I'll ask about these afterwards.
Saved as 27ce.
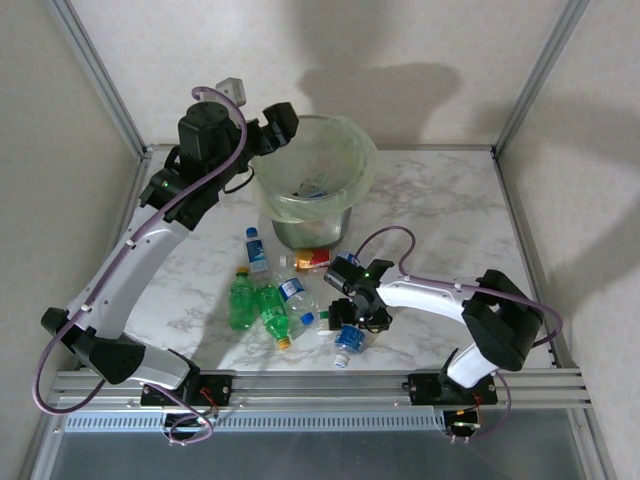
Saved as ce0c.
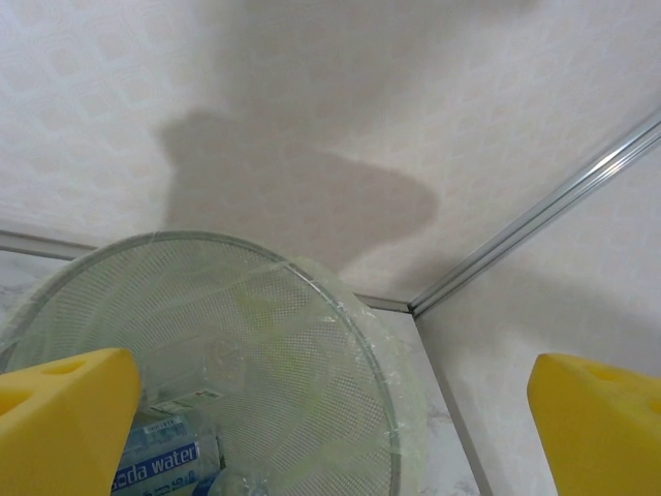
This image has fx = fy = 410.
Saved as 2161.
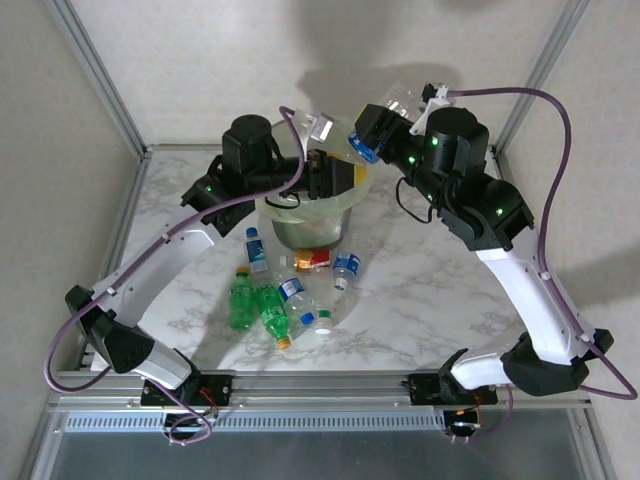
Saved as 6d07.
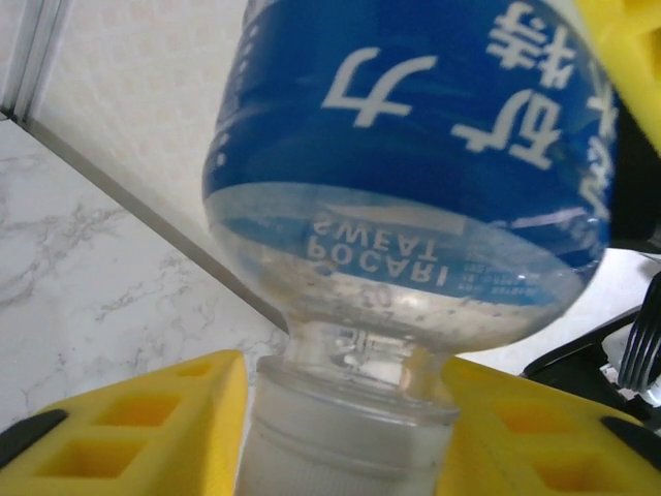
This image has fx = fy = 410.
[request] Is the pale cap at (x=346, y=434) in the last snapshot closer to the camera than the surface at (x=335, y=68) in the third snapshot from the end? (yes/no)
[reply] Yes.
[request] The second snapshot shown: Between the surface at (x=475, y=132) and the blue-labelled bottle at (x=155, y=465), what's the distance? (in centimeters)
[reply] 54.8 cm.
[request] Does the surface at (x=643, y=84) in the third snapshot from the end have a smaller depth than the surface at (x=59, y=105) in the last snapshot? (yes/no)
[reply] Yes.
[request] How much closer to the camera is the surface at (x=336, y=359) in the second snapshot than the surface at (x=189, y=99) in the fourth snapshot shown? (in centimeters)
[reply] 28.4 cm.
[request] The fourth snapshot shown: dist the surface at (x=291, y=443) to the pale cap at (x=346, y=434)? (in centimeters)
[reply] 0.9 cm.
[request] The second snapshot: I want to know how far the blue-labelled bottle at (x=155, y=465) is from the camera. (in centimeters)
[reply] 34.9 cm.
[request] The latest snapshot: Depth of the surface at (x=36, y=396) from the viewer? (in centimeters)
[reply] 43.3 cm.
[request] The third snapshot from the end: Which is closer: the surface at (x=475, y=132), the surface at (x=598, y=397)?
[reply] The surface at (x=598, y=397).
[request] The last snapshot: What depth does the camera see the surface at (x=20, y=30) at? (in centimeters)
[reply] 60.9 cm.
